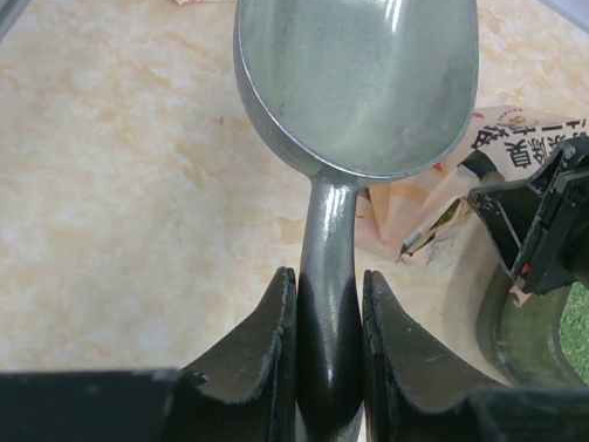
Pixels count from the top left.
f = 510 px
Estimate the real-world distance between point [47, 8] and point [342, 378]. About 520 mm
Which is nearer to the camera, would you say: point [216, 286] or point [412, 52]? Point [412, 52]
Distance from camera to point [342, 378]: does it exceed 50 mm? Yes
